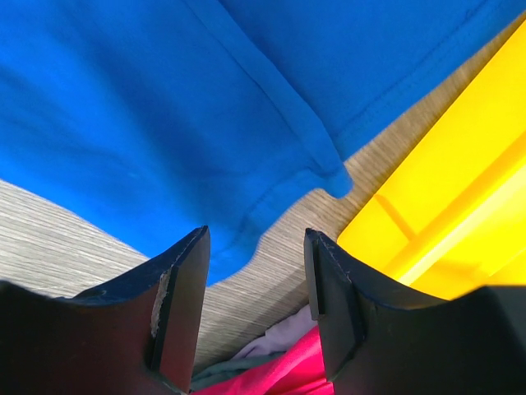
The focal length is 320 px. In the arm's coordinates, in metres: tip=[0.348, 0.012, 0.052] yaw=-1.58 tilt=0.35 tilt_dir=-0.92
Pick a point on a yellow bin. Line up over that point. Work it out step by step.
Yellow bin: at (442, 228)
Where the gripper would land: (240, 190)
Error right in the image ≈ 0.085 m
Error up in the image ≈ 0.002 m
Image right, in the arm's axes = (cos(yaw), sin(yaw)) = (cos(-1.58), sin(-1.58)) = (-0.009, -1.000)
Image up, in the arm's axes = (-sin(yaw), cos(yaw)) = (1.000, -0.009)
Move = error right × image right + error up × image up = 0.085 × (-0.009, -1.000) + 0.002 × (1.000, -0.009) = (0.001, -0.085) m
Target = tip + move = (0.348, 0.012) + (0.001, -0.085) = (0.349, -0.073) m
Distance to move = √(0.001² + (-0.085)²) = 0.085 m
Lined up before the move (within 0.02 m)? 0.085 ≥ 0.02, so no
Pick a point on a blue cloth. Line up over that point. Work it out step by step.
Blue cloth: at (161, 118)
Where the gripper would land: (240, 190)
Error right in the image ≈ -0.034 m
Error up in the image ≈ 0.047 m
Image right, in the arm's axes = (cos(yaw), sin(yaw)) = (cos(-1.58), sin(-1.58)) = (-0.009, -1.000)
Image up, in the arm's axes = (-sin(yaw), cos(yaw)) = (1.000, -0.009)
Move = error right × image right + error up × image up = -0.034 × (-0.009, -1.000) + 0.047 × (1.000, -0.009) = (0.047, 0.034) m
Target = tip + move = (0.348, 0.012) + (0.047, 0.034) = (0.395, 0.046) m
Distance to move = √(0.047² + 0.034²) = 0.058 m
Lined up before the move (within 0.02 m)? 0.058 ≥ 0.02, so no
